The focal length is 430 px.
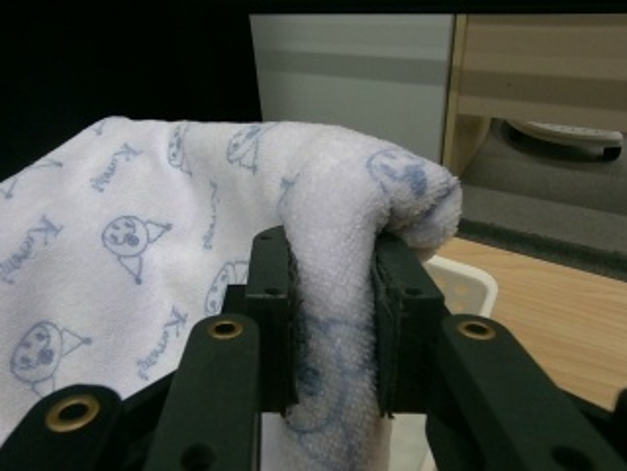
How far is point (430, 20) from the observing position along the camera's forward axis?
1.186 metres

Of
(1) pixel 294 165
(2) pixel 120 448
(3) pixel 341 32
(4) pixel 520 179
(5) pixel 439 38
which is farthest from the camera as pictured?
(4) pixel 520 179

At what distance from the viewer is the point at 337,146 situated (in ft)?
0.335

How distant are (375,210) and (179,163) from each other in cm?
10.5

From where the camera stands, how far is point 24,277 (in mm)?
138

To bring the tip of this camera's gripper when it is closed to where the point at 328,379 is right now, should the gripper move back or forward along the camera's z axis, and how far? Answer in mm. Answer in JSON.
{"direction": "back", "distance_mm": 28}

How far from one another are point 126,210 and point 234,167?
0.169ft

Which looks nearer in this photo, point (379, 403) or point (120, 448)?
point (120, 448)

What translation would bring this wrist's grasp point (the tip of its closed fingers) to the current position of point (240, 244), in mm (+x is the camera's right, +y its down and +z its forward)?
(-26, -4, 25)

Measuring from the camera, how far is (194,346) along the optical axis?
2.55 inches

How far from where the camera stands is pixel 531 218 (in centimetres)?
140.4

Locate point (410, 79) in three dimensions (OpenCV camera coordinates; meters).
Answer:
(0.292, -0.472, 1.306)

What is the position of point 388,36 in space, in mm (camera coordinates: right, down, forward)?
(219, -583, 1258)

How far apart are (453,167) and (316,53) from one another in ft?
1.951

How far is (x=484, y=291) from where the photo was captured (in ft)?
0.910

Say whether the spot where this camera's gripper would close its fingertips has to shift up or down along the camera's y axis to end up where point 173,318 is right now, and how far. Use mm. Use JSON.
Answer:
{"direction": "down", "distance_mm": 21}

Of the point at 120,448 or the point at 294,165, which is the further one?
the point at 294,165

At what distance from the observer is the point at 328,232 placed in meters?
0.091

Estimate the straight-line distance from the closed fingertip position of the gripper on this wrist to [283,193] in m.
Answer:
0.020

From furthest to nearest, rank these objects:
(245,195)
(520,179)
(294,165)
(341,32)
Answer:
(520,179)
(341,32)
(245,195)
(294,165)

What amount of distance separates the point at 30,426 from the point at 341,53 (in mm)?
1435

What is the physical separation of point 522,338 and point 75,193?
1.080 ft

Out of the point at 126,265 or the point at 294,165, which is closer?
the point at 294,165

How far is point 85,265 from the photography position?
147 mm

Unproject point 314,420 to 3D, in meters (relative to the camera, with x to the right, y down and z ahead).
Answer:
(0.000, 0.037, 0.084)

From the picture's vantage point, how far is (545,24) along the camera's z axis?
43.03 inches

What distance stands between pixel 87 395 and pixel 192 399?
0.054ft
